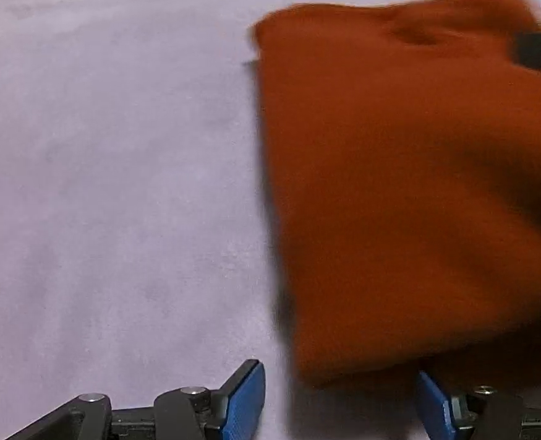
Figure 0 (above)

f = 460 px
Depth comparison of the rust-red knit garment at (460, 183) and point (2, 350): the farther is point (2, 350).
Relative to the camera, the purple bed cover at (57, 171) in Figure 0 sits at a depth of 24 cm.
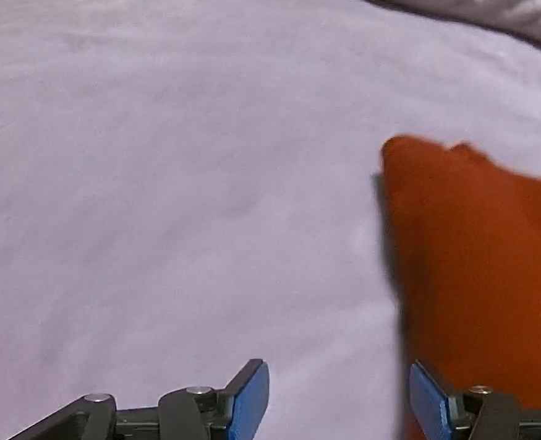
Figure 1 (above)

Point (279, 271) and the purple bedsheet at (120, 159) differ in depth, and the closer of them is point (279, 271).
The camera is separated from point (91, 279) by 25 cm.
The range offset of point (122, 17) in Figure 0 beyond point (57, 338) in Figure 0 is 21 cm.
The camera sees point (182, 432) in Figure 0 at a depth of 8 cm.
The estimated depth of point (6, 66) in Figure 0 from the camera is 32 cm.
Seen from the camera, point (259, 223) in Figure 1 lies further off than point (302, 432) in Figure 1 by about 9 cm.
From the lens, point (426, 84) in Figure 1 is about 47 cm away.
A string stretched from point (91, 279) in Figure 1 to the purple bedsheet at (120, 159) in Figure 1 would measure 11 cm.
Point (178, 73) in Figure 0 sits 32 cm from the camera.
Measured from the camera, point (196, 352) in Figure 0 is 18 cm away.
